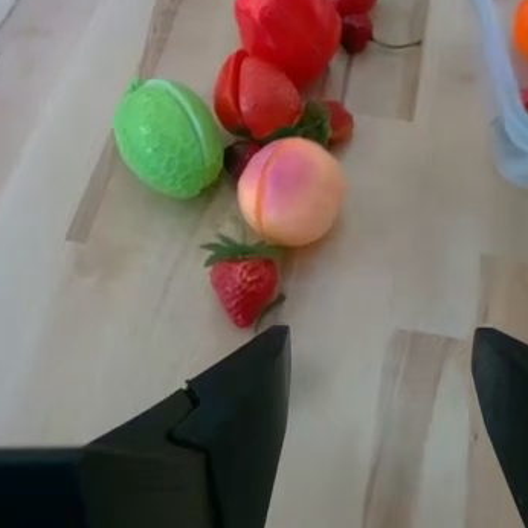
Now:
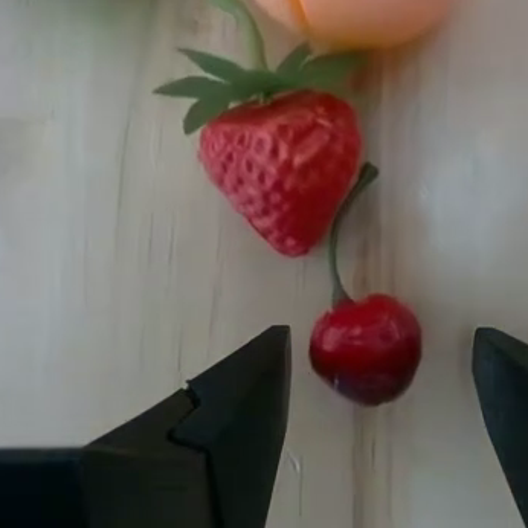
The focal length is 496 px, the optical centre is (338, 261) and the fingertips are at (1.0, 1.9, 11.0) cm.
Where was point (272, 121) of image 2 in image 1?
[242, 263]
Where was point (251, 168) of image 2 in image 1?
[230, 279]
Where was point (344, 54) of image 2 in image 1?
[279, 246]
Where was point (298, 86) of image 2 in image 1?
[257, 253]
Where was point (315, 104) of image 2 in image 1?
[261, 262]
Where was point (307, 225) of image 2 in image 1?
[248, 309]
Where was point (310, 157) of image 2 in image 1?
[254, 278]
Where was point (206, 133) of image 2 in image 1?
[217, 265]
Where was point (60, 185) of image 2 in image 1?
[138, 281]
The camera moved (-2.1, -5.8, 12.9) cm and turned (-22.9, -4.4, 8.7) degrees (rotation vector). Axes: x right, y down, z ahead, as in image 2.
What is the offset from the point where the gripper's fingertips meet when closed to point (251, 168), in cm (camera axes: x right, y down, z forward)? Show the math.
In image 1: (230, 279)
Lens distortion: small
Without the rotation = (230, 279) rotated by (22.9, 4.4, -8.7) degrees = (253, 89)
Shift in y = 89 - 168 = -79 px
Pixels from centre = 89 - 261 = -172 px
Depth = (focal length * move down - pixels from centre * move ahead) / shift = (496 * (-5.8) - (-172) * 12.9) / (-79) = (-2876.8 - (-2218.8)) / (-79) = -658 / (-79) = 8.3 cm
Right of the camera = (x - centre x) * depth / focal length = (251 - 338) * 8.3 / 496 = -1.5 cm
Down from the camera = (y - centre y) * depth / focal length = (168 - 261) * 8.3 / 496 = -1.6 cm
Offset = (right, down, depth) - fingertips = (-1.5, -1.6, 8.3) - (1.0, 1.9, 11.0) = (-2.5, -3.5, -2.7) cm
Between the fingers? no
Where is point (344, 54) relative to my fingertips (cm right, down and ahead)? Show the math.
In image 1: (279, 246)
Lens distortion: small
Without the rotation = (279, 246) rotated by (22.9, 4.4, -8.7) degrees = (296, 43)
Shift in x = 296 - 344 = -48 px
Pixels from centre = 296 - 338 = -42 px
Depth = (focal length * move right - pixels from centre * move ahead) / shift = (496 * (-2.1) - (-42) * 12.9) / (-48) = (-1041.6 - (-541.8)) / (-48) = -499.8 / (-48) = 10.4 cm
Right of the camera = (x - centre x) * depth / focal length = (344 - 338) * 10.4 / 496 = 0.1 cm
Down from the camera = (y - centre y) * depth / focal length = (54 - 261) * 10.4 / 496 = -4.3 cm
Offset = (right, down, depth) - fingertips = (0.1, -4.3, 10.4) - (1.0, 1.9, 11.0) = (-0.9, -6.2, -0.6) cm
Between the fingers? no
